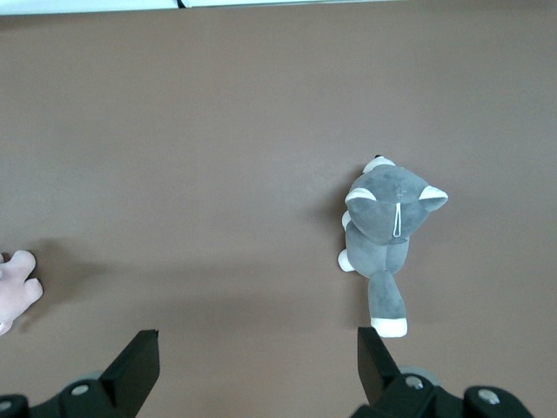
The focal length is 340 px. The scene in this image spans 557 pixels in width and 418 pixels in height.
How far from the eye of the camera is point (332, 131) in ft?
1.994

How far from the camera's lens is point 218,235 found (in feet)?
1.995

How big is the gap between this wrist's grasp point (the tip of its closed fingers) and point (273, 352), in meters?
0.485

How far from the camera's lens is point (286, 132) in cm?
60.8

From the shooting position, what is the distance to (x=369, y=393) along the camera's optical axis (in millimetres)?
129

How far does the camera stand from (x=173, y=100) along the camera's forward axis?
60.9cm

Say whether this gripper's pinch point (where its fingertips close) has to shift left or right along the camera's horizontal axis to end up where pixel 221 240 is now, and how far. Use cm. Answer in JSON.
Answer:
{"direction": "left", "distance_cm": 9.6}

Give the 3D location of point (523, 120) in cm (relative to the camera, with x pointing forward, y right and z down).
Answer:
(60.5, 44.1, -16.3)

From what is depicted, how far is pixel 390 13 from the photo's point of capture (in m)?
0.608

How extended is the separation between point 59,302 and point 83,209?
0.578 feet

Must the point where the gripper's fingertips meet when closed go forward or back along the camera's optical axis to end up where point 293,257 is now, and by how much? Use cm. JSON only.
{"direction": "forward", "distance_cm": 44.4}

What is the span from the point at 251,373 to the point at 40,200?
496 mm

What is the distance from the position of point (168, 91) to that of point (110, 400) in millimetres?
592

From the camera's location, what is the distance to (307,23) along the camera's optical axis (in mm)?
608

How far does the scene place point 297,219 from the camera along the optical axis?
60.8cm

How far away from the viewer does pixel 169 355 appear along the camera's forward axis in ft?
1.995

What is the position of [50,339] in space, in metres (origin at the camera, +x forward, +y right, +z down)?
(0.609, -0.421, 0.235)

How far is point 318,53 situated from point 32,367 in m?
0.773

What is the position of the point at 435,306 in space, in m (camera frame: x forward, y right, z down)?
(0.606, 0.280, 0.173)

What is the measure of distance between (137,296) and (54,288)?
0.155 meters

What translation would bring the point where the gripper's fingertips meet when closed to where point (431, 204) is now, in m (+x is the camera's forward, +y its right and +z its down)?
(0.294, 0.216, -0.068)

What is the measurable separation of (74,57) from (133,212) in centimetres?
30.5
